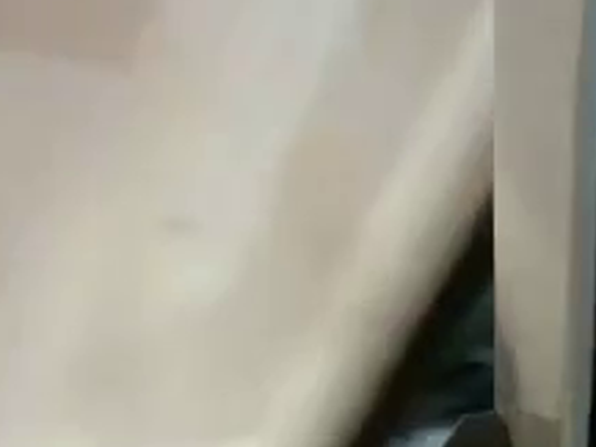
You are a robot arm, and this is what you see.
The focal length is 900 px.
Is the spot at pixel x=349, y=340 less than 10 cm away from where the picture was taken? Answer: Nope
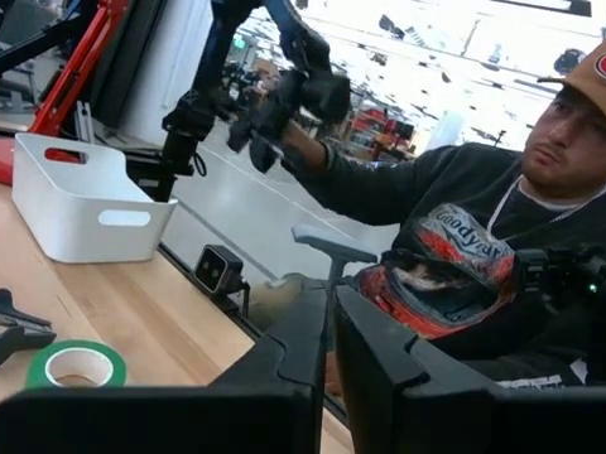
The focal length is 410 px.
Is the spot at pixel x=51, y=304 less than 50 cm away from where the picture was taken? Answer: Yep
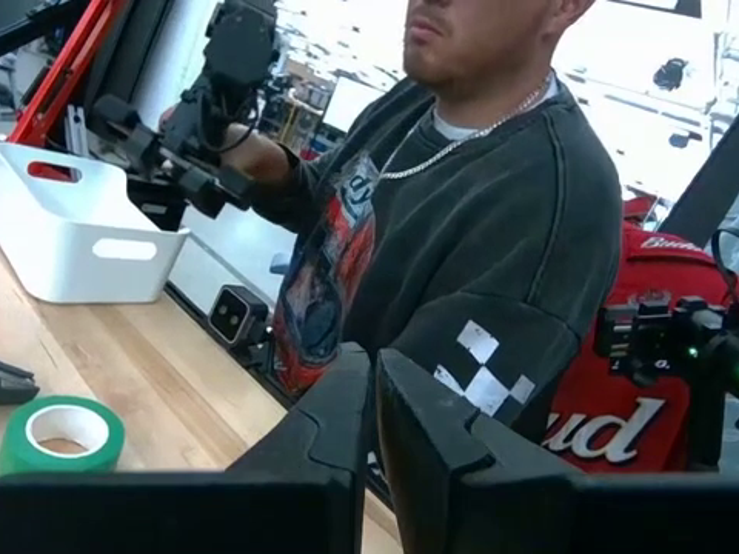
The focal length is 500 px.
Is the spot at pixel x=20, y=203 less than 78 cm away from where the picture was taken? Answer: Yep
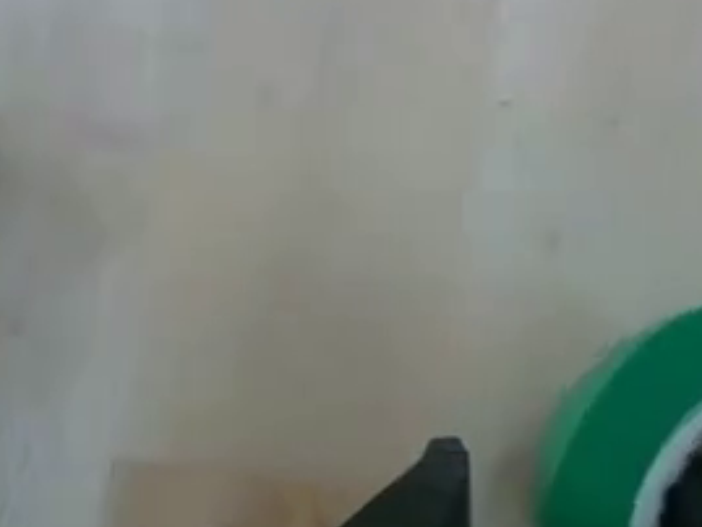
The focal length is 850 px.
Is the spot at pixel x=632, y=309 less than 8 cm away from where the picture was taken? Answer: Nope
